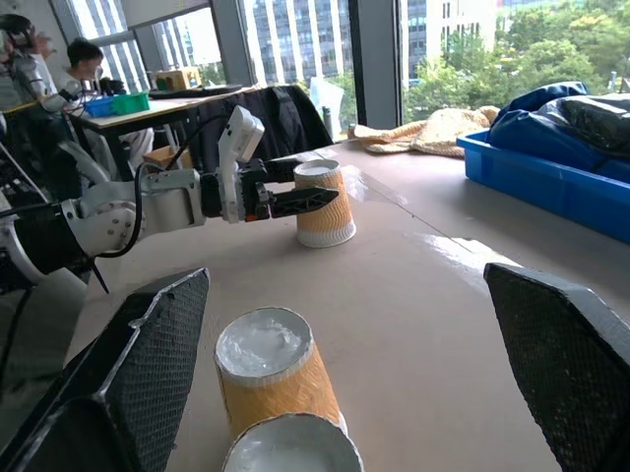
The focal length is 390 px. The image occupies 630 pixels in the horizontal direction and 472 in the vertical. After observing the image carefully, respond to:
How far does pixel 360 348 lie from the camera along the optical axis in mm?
300

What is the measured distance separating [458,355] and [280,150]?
1005 millimetres

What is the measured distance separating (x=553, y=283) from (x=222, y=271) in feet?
1.24

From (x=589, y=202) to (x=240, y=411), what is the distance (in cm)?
38.3

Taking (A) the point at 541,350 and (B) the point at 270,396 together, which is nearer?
(A) the point at 541,350

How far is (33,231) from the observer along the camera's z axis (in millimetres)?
335

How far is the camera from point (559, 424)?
7.2 centimetres

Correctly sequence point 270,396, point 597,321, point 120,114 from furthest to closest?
1. point 120,114
2. point 270,396
3. point 597,321

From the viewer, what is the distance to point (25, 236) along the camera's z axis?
33.3cm

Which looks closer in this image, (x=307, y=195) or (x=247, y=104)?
(x=307, y=195)

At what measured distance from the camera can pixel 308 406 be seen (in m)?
0.20

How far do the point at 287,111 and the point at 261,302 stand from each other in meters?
0.93

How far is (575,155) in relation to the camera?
0.41 metres

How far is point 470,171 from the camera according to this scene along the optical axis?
541 mm

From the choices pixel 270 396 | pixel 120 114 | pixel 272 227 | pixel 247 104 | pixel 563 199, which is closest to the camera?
pixel 270 396

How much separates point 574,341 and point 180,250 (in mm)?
466

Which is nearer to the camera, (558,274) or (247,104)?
(558,274)

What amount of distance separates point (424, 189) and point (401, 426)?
1.206ft

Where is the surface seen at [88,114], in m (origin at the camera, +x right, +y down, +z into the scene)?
(-0.953, -0.521, 1.639)

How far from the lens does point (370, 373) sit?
278 millimetres

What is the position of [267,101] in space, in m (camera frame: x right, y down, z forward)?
(-0.137, -0.416, 1.196)

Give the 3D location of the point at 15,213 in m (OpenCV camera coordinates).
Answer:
(-0.264, -0.020, 0.342)

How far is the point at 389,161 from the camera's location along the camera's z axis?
26.11 inches
